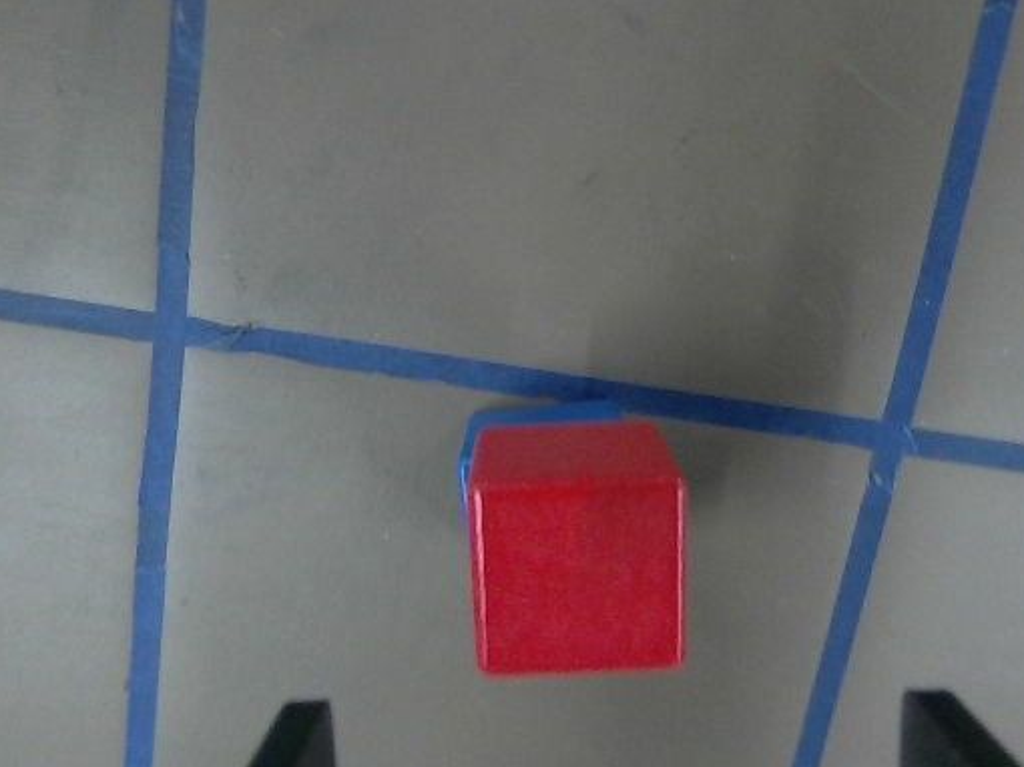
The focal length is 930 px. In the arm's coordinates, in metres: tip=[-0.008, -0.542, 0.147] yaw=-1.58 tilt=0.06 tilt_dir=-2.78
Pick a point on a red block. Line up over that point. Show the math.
Red block: pixel (575, 506)
Going straight down, the gripper lands at: (589, 595)
Error right in the picture ≈ -0.003 m
Error up in the picture ≈ 0.022 m
Picture right, in the arm's axes = (cos(yaw), sin(yaw)) = (cos(-1.58), sin(-1.58)) = (-0.009, -1.000)
Picture up, in the arm's axes = (-sin(yaw), cos(yaw)) = (1.000, -0.009)
Move = error right · picture right + error up · picture up = -0.003 · (-0.009, -1.000) + 0.022 · (1.000, -0.009) = (0.022, 0.003) m
New position = tip + move = (-0.008, -0.542) + (0.022, 0.003) = (0.014, -0.539) m
Distance to move = √(0.022² + 0.003²) = 0.022 m
Already lined up (within 0.02 m)? 0.022 ≥ 0.02, so no
